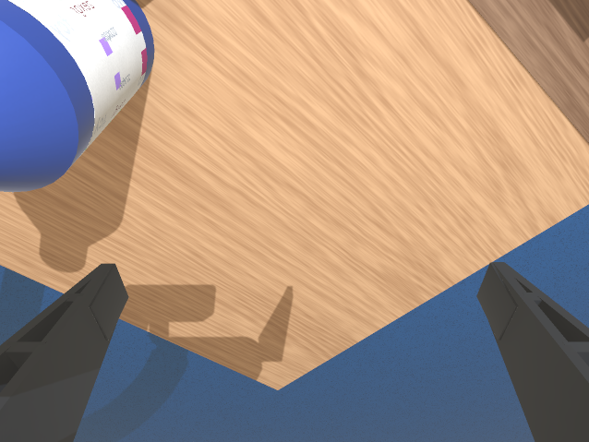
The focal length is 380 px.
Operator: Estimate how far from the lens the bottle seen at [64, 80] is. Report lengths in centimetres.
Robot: I'd say 12.3 cm.
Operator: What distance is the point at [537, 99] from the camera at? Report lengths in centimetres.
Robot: Close to 23.4 cm.
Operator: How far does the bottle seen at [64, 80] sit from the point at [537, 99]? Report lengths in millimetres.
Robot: Just about 252 mm.
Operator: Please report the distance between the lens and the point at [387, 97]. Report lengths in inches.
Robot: That's 9.1 in.
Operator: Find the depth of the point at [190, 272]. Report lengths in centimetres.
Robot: I'd say 31.5 cm.
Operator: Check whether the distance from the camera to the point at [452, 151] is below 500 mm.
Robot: Yes.
